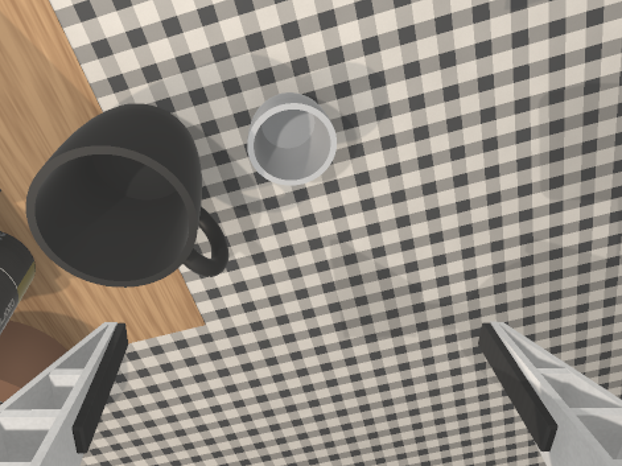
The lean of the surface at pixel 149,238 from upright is 4 deg.
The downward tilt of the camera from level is 55 deg.
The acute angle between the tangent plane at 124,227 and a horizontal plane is 84 deg.
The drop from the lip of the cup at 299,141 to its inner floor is 3 cm.
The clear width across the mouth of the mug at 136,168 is 7 cm.
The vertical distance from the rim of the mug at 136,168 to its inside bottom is 7 cm.
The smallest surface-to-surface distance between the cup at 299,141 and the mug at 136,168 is 3 cm.
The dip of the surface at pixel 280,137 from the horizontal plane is 1 deg.
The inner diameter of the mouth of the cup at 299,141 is 4 cm.
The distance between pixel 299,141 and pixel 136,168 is 10 cm.
